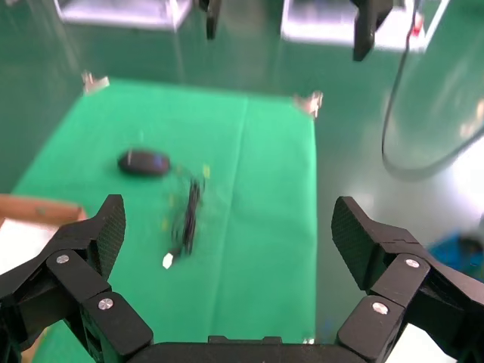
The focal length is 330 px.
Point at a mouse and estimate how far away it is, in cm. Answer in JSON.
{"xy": [147, 162], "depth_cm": 64.8}
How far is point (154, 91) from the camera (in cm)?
83.1
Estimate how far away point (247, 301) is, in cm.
50.0
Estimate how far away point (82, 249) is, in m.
0.11
